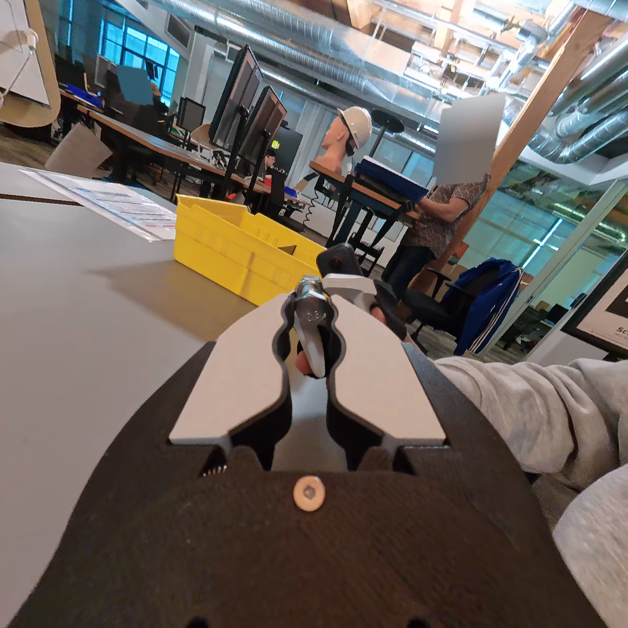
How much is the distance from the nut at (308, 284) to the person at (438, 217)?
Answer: Approx. 197.8 cm
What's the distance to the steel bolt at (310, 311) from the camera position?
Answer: Approx. 13.7 cm
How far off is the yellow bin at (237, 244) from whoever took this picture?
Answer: Approx. 39.0 cm
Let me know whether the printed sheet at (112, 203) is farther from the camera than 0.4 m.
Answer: Yes
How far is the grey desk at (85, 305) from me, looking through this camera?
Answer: Approx. 26.4 cm
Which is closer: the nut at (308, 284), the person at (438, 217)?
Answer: The nut
